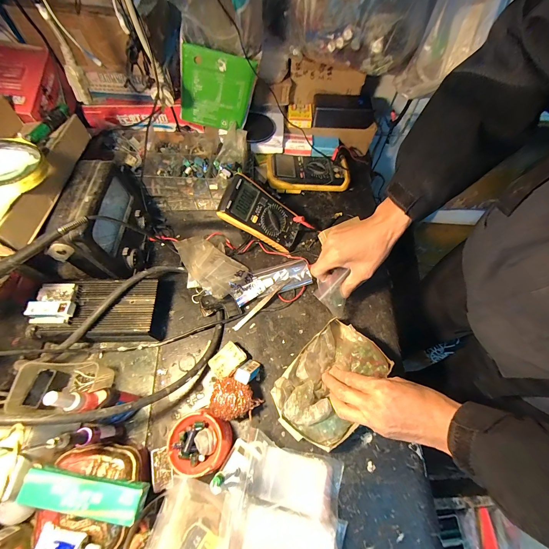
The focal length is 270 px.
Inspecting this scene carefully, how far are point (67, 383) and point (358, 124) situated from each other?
782 millimetres

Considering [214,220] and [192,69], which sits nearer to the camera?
[192,69]

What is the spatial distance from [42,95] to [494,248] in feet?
2.51

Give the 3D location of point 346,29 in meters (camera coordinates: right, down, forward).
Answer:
(0.113, -0.382, 0.418)

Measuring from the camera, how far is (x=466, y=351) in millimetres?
661

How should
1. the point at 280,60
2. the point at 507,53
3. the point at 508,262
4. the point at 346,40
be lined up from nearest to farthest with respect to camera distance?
1. the point at 507,53
2. the point at 508,262
3. the point at 346,40
4. the point at 280,60

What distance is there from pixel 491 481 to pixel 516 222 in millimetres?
317

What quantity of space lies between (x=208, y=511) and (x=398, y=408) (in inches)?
11.27

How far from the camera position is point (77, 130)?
44.5 cm

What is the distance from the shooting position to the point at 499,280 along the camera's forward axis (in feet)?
1.27

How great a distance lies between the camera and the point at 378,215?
15.95 inches

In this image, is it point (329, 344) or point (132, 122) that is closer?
point (329, 344)

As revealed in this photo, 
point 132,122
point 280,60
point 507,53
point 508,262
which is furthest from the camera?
point 132,122

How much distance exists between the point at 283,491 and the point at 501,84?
22.81 inches

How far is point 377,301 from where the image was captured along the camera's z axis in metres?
0.52

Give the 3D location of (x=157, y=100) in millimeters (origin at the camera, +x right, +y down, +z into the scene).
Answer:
(-186, -277, 426)

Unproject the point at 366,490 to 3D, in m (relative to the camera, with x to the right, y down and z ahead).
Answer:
(0.135, 0.316, 0.391)

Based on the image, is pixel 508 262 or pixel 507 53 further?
pixel 508 262

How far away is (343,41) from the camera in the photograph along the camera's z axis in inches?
17.01

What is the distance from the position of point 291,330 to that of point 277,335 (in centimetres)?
2.8

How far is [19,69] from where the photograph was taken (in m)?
0.45

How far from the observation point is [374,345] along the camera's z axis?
0.44m

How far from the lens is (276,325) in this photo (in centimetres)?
50.2
